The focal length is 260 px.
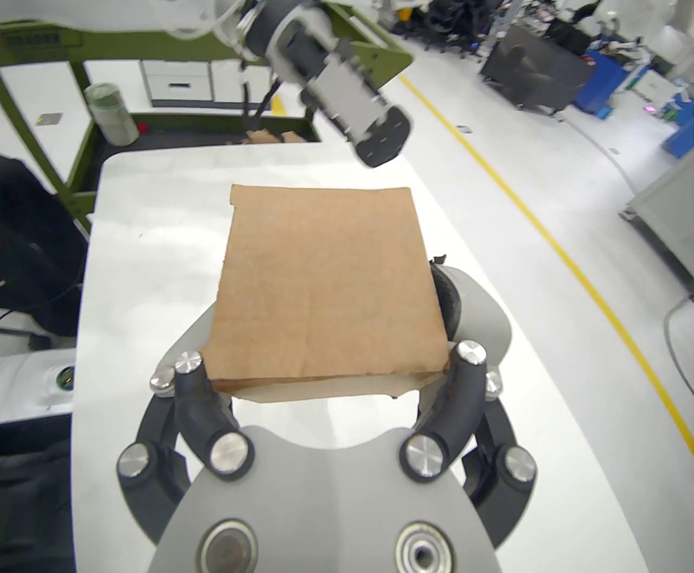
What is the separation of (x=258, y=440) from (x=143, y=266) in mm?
383

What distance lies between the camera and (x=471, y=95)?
114.85 inches

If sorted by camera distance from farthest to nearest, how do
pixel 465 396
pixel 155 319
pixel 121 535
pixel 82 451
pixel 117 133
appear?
pixel 117 133 > pixel 155 319 > pixel 82 451 > pixel 121 535 > pixel 465 396

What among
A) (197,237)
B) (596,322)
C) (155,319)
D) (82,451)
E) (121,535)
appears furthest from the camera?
(596,322)

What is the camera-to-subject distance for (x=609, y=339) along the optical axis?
131.2 centimetres

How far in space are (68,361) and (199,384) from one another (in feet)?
2.06

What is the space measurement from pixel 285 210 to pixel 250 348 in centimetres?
5.6

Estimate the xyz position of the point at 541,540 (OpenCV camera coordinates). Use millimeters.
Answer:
(245, 300, 261)

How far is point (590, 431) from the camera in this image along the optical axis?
1.01m

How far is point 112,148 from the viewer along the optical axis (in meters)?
0.67

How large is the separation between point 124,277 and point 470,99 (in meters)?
3.75

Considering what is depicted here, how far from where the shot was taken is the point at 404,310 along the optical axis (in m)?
0.09

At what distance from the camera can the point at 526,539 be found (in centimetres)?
26.1

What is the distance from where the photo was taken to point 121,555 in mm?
210

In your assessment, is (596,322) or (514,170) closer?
(596,322)

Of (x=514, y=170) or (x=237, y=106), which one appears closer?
(x=237, y=106)

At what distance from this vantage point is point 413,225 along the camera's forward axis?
0.10 m

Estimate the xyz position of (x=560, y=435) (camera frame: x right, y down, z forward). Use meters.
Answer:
(0.315, 0.213, 0.326)

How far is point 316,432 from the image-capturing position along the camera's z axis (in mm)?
290

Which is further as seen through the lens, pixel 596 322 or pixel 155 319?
pixel 596 322

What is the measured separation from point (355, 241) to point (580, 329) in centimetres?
183.4

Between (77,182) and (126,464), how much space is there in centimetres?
74.7

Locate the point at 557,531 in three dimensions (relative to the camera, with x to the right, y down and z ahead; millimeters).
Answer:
(270, 299, 267)
